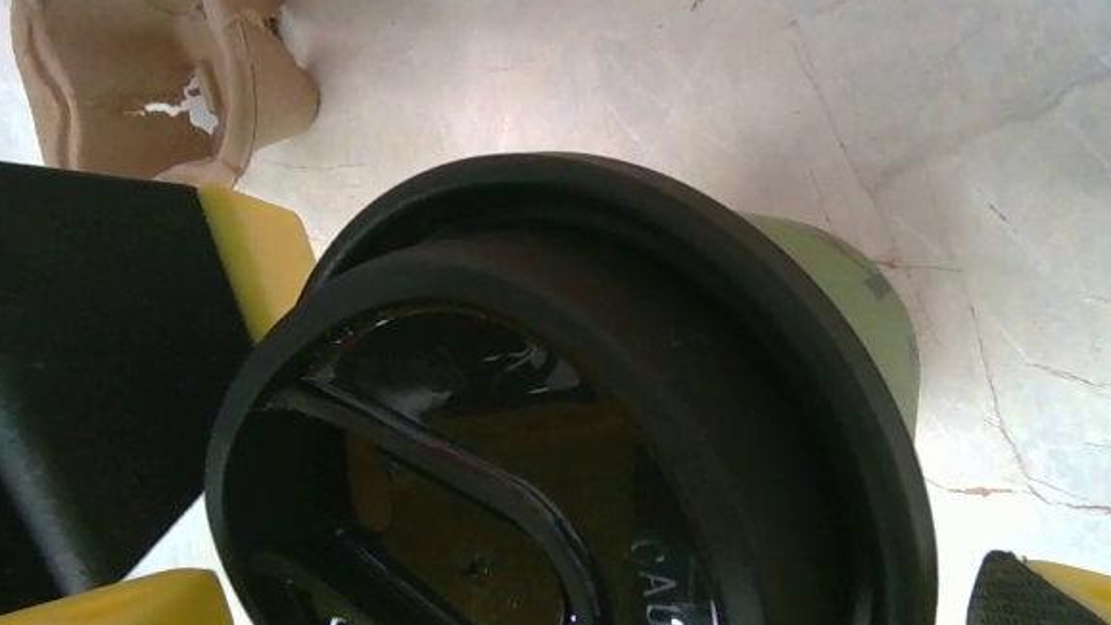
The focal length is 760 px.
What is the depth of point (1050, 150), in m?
0.15
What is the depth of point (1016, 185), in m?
0.15
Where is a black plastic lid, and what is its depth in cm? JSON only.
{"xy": [563, 491], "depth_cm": 8.3}
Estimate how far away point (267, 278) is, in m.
0.12
